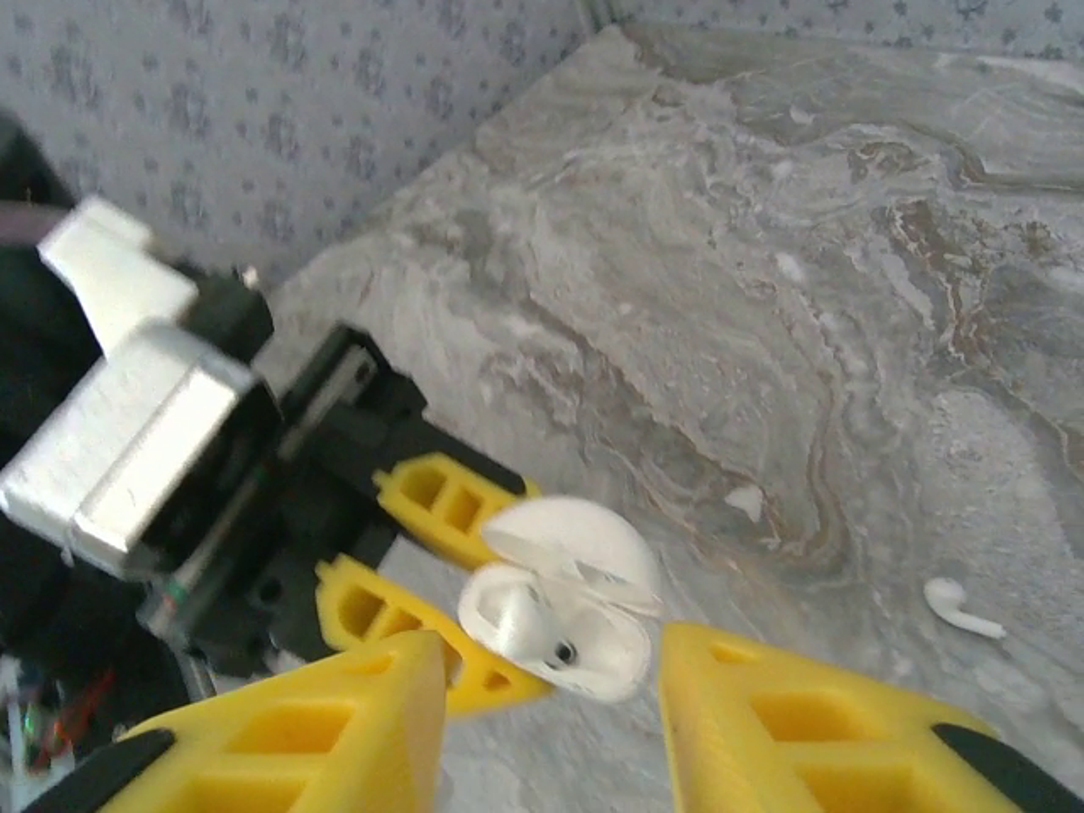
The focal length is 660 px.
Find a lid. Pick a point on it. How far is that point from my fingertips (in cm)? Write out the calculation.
Where the fingertips would meet: at (552, 657), depth ≈ 9.4 cm
Lid: at (569, 541), depth ≈ 15.2 cm
Ahead = object depth - fingertip depth = 15.2 - 9.4 = 5.8 cm
Right of the fingertips ≈ 0.5 cm
Down from the fingertips ≈ -0.5 cm
Total distance = sqrt(ahead^2 + right^2 + down^2) = sqrt(5.8^2 + 0.5^2 + (-0.5)^2) = 5.8 cm
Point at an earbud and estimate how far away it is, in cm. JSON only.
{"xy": [945, 597], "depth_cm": 28.2}
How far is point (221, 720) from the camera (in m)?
0.07
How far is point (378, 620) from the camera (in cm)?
16.7
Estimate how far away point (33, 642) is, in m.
0.38
